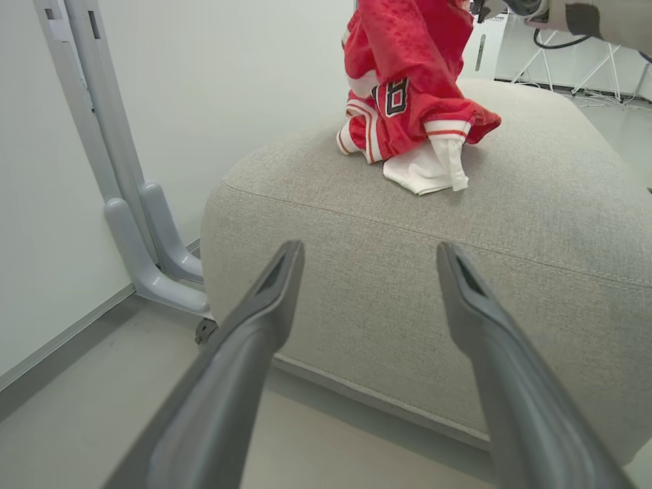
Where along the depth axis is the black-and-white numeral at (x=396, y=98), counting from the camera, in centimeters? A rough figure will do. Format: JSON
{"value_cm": 32}

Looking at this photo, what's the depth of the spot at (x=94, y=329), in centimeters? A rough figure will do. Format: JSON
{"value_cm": 60}

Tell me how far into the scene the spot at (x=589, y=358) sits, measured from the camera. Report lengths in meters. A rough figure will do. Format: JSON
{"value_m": 0.25}

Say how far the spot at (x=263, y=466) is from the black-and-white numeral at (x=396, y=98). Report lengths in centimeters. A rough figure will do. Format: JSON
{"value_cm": 46}

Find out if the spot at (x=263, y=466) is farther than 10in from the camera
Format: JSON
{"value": true}

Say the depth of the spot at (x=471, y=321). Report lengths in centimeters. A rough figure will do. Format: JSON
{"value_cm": 8}

